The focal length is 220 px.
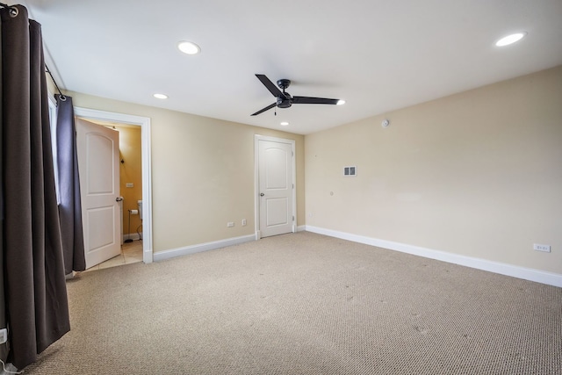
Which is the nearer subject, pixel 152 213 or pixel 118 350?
pixel 118 350

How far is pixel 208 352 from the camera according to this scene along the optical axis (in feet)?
5.24

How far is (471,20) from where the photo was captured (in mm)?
1722

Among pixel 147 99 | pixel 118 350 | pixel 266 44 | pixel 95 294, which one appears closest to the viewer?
pixel 118 350

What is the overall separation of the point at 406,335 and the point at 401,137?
310 cm

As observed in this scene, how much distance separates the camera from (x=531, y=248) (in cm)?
266

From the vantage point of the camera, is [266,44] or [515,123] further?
[515,123]

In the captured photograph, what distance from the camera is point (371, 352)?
5.14 ft

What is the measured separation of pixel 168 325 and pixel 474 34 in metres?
3.64

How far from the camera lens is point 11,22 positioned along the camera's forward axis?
50.6 inches

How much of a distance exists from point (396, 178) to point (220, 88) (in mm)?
3217

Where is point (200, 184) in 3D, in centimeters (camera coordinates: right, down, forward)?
(-145, -5, 396)

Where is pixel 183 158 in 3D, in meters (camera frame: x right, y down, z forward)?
(-1.68, -0.50, 3.77)

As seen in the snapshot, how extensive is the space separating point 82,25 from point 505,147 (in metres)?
4.64

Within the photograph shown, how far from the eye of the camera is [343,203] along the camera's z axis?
4.77 m

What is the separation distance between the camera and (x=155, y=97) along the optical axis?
316 centimetres

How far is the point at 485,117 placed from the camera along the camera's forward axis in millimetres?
2951

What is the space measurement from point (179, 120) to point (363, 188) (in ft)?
11.9

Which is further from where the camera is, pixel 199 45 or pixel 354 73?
pixel 354 73

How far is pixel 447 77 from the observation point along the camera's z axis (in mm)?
2648

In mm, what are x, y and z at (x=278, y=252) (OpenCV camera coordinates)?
(-39, 1143, 3859)

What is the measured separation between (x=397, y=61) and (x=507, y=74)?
1.53 metres

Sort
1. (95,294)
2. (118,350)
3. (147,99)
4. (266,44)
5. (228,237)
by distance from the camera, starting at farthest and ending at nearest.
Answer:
(228,237) > (147,99) > (95,294) > (266,44) > (118,350)
